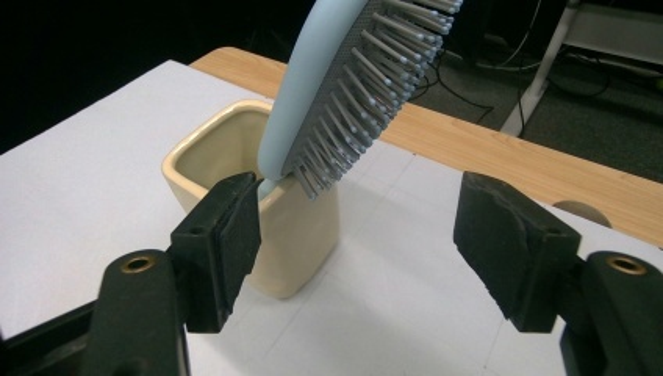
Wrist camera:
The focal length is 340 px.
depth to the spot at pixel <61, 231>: 305 mm.
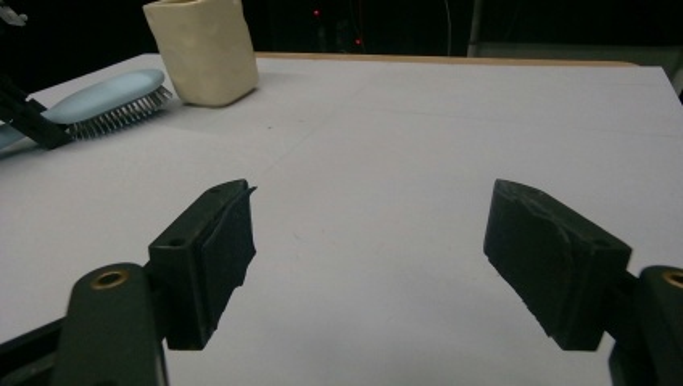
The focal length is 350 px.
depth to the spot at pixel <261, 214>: 228 mm.
